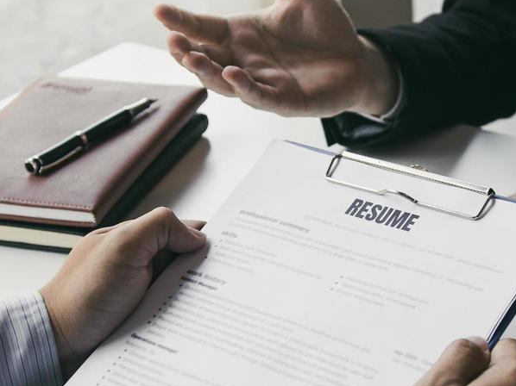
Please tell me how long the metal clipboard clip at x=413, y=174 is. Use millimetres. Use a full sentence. Judging from the image, the metal clipboard clip at x=413, y=174 is about 117 millimetres long.
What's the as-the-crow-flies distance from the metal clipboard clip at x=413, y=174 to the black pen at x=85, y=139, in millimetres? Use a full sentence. The metal clipboard clip at x=413, y=174 and the black pen at x=85, y=139 sit about 304 millimetres from each other.
